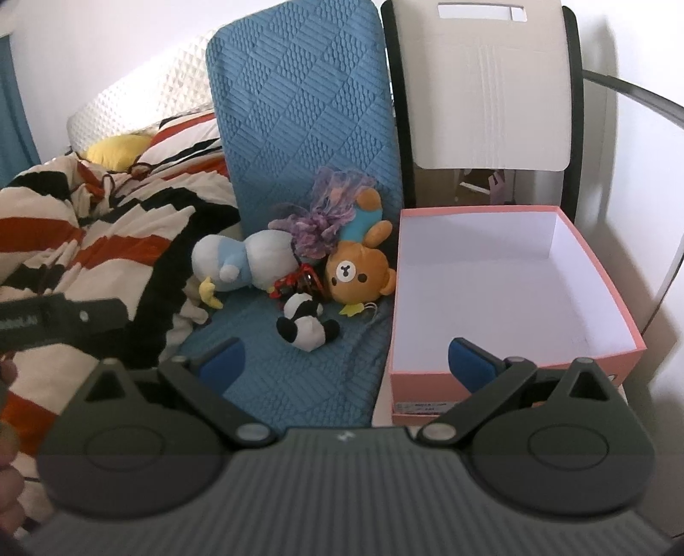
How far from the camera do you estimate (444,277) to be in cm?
56.7

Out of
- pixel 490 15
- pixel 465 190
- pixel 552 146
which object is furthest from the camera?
pixel 465 190

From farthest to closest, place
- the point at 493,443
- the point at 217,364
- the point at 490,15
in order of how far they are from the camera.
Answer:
the point at 490,15 > the point at 217,364 > the point at 493,443

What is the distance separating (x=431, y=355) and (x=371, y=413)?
125 mm

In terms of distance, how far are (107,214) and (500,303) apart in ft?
3.386

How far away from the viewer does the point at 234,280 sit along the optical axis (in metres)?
0.539

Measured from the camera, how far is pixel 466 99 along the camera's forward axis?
454 mm

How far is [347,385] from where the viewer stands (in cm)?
42.6

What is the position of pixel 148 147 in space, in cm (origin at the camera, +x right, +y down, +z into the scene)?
(-87.8, -50.9, 114.4)

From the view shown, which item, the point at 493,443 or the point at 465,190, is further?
the point at 465,190

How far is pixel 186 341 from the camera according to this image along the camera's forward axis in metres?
0.538

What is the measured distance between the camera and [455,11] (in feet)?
1.231

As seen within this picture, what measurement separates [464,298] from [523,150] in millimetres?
284

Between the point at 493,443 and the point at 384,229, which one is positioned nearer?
the point at 493,443

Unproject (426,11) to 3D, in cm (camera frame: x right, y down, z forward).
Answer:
(13.1, -40.9, 38.6)

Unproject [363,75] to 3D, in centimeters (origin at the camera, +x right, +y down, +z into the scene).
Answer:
(2.7, -30.0, 44.9)

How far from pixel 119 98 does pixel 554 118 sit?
75.16 inches

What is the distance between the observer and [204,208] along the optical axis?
640mm

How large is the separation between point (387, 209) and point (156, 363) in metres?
0.499

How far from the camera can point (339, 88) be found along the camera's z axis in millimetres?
477

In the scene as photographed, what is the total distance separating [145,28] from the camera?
1.067 meters

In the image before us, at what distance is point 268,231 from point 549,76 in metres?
0.590
